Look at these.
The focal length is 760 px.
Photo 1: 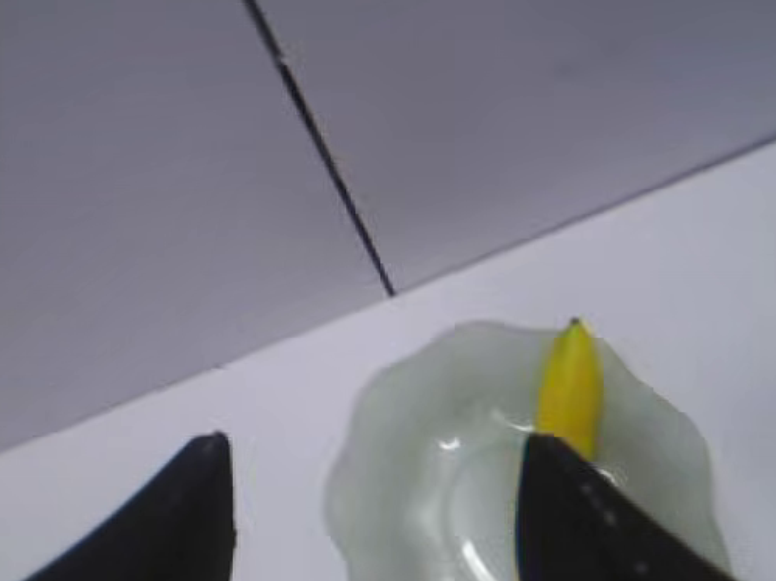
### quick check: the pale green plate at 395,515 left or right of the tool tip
right

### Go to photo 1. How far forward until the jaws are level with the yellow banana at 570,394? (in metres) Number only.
0.266

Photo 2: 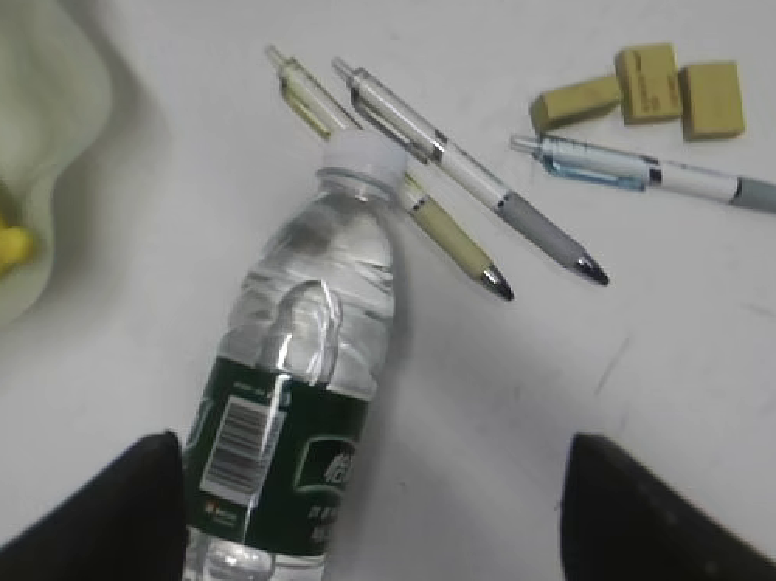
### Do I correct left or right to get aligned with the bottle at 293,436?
left

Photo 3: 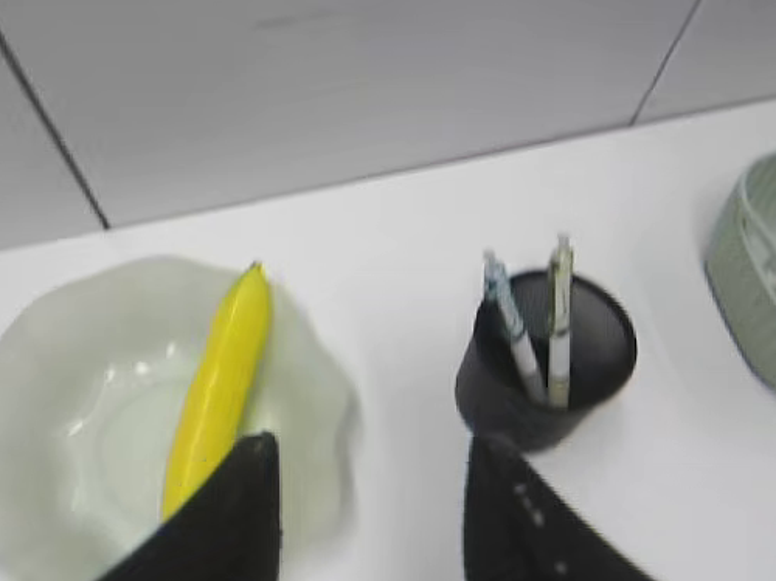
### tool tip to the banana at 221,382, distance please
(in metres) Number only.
0.318

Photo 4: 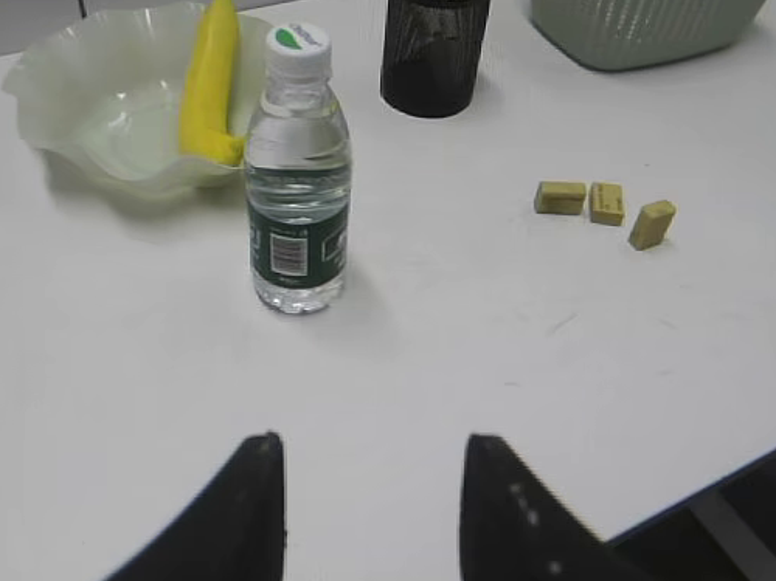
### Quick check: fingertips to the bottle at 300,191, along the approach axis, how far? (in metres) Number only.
0.288

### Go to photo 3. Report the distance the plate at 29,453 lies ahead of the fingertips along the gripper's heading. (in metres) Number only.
0.280

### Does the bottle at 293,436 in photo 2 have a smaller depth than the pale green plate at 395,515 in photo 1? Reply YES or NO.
YES

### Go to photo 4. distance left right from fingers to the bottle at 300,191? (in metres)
left by 0.033

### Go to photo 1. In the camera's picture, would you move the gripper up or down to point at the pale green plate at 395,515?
down

